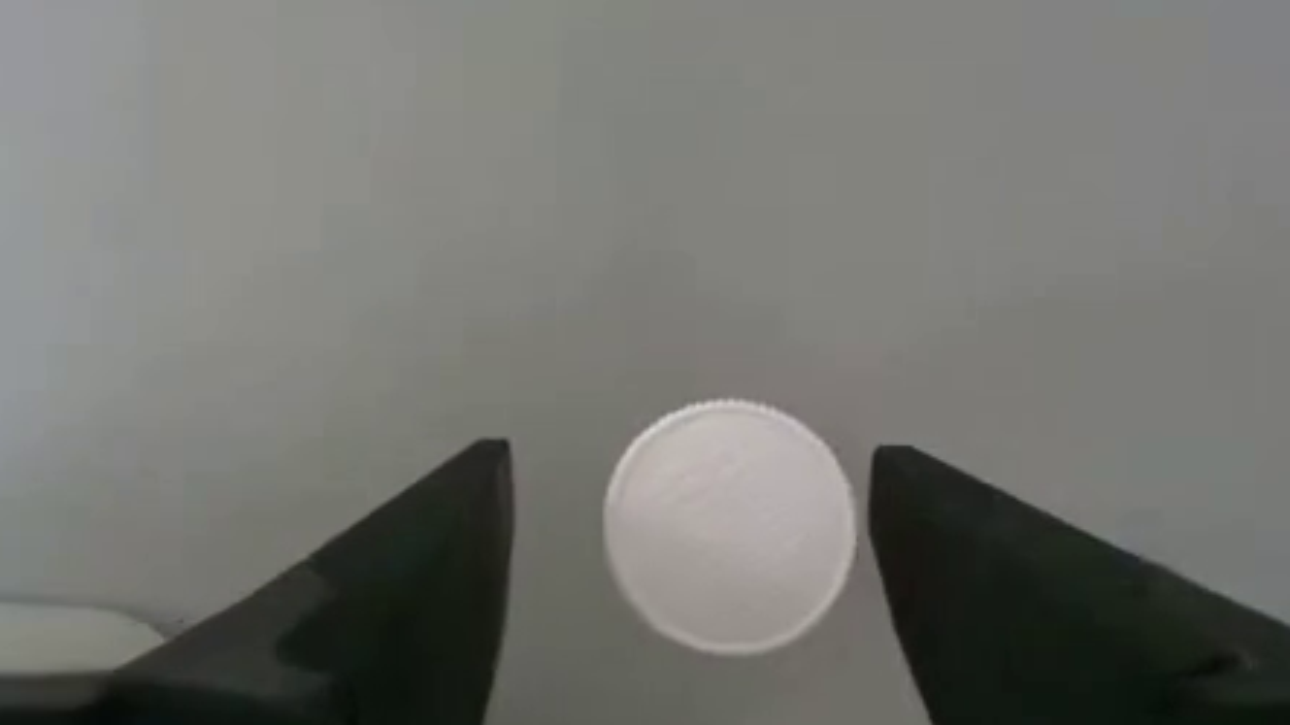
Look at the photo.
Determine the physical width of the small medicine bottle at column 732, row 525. 1.0 in
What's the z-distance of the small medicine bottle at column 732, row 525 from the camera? It's roughly 3.7 in from the lens.
